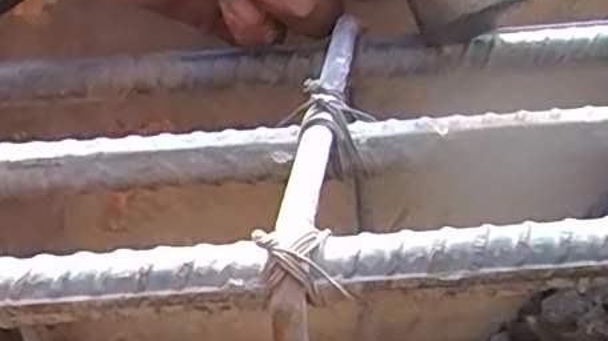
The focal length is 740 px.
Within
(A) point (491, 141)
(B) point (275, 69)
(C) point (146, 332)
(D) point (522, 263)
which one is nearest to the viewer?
(D) point (522, 263)

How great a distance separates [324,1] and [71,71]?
0.090 m

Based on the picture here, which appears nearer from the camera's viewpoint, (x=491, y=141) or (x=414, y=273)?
(x=414, y=273)

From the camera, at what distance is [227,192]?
0.196 meters

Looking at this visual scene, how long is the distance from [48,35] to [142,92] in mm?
86

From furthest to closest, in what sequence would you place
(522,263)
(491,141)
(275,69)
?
1. (275,69)
2. (491,141)
3. (522,263)

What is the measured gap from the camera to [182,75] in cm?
25.6

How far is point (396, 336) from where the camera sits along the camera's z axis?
39.5 centimetres

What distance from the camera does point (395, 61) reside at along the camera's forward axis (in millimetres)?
256

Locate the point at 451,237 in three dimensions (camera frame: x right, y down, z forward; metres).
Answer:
(0.031, 0.014, 0.154)

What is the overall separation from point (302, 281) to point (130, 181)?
0.070 meters

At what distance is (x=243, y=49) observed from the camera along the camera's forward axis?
256 millimetres

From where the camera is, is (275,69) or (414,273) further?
(275,69)

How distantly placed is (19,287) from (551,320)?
0.248 metres

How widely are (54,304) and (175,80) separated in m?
0.119

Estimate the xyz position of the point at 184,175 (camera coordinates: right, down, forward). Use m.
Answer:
(-0.031, 0.001, 0.193)

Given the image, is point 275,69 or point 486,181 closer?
point 486,181

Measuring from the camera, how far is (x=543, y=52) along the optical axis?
25.5 centimetres

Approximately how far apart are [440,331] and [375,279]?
0.256m

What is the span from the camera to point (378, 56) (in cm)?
25.5

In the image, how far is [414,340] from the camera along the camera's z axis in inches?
15.61

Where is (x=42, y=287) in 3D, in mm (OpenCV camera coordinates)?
(-54, 24, 153)

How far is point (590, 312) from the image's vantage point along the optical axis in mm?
315
